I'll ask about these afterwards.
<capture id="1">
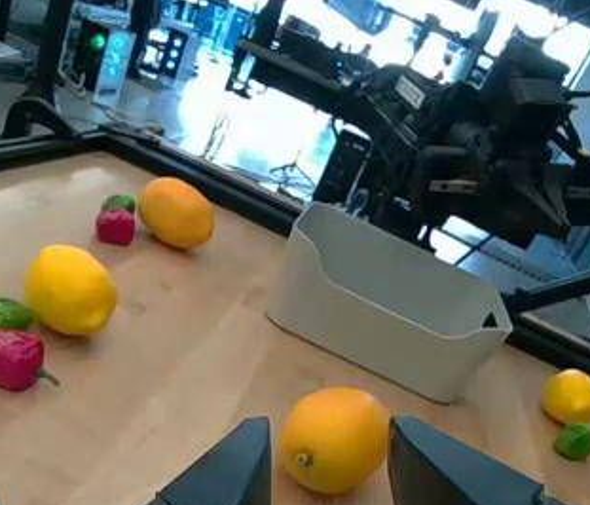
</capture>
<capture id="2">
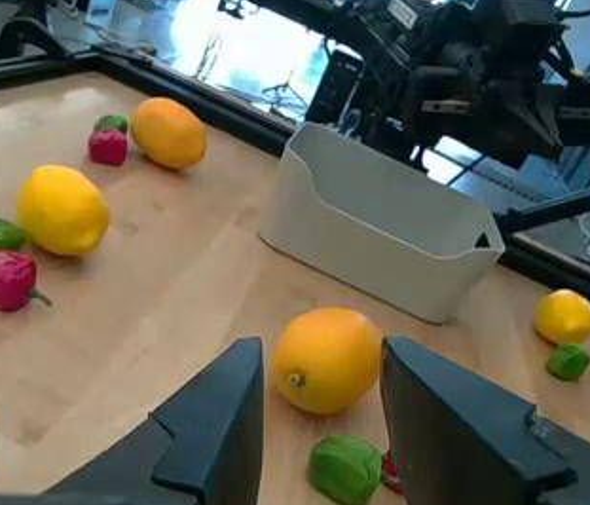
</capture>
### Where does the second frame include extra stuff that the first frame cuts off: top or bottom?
bottom

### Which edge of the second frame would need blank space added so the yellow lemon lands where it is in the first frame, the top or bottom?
top

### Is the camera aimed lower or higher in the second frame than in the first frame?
lower

